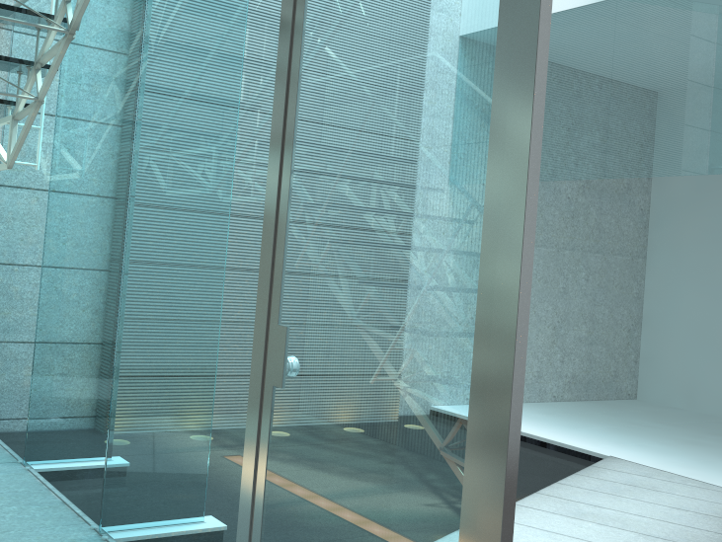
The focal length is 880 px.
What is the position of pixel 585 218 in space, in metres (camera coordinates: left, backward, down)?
(-1.81, -7.11, -0.42)

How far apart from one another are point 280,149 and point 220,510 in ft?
3.04

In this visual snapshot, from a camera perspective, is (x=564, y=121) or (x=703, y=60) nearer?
(x=703, y=60)

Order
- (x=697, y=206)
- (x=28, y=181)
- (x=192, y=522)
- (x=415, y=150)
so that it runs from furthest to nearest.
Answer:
1. (x=697, y=206)
2. (x=28, y=181)
3. (x=192, y=522)
4. (x=415, y=150)

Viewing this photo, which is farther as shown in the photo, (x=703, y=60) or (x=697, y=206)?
(x=697, y=206)

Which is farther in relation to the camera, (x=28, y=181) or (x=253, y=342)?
(x=28, y=181)

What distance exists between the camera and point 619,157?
16.6ft

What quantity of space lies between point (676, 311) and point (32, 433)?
5.45 metres

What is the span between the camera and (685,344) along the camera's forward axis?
7257 mm

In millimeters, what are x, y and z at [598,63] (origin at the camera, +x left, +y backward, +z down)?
(-1416, -5231, -1240)

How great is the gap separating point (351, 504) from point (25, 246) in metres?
2.66

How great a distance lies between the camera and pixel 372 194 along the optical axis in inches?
70.4

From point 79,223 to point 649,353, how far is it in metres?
5.56

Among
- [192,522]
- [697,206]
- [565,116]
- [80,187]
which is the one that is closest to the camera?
[192,522]

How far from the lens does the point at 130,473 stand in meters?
2.73

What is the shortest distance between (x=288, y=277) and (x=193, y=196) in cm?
60

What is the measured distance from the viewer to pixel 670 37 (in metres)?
4.84

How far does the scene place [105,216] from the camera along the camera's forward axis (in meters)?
3.08

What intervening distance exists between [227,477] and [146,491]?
0.52 metres

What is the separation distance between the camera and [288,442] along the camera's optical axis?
1991 millimetres

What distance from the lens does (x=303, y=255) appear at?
78.3 inches

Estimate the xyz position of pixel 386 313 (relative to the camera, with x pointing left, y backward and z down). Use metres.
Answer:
(-0.05, -1.73, 0.08)

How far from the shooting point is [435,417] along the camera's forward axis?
1.60 metres
